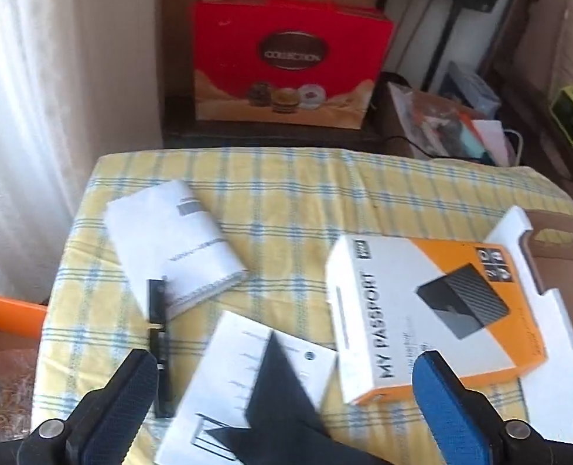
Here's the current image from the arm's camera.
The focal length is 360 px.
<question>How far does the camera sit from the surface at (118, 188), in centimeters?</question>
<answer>Its depth is about 28.4 cm.</answer>
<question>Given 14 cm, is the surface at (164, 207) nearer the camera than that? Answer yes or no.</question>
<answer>no</answer>
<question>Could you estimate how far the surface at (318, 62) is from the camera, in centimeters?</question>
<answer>I'd estimate 57.9 cm.</answer>
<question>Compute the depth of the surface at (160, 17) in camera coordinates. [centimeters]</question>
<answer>The surface at (160, 17) sits about 54.3 cm away.</answer>
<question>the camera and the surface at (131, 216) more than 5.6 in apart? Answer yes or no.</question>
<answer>yes</answer>
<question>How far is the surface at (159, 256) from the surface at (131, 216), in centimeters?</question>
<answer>Roughly 4.5 cm.</answer>
